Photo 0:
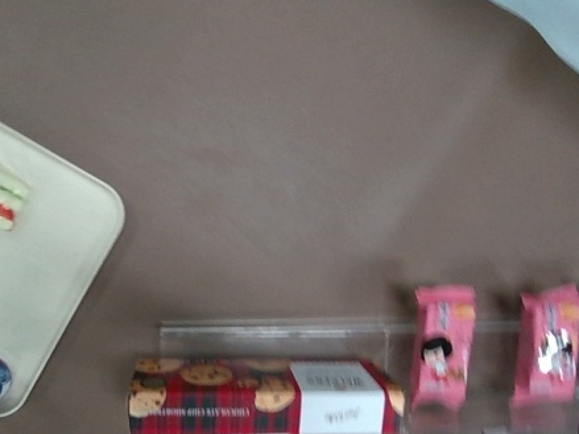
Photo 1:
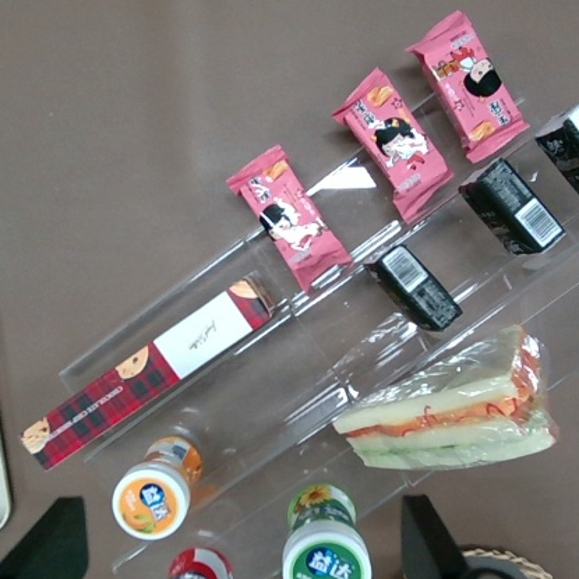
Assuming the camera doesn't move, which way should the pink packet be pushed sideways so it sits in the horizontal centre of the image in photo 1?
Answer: Left.
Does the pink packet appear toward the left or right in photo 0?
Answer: Right.
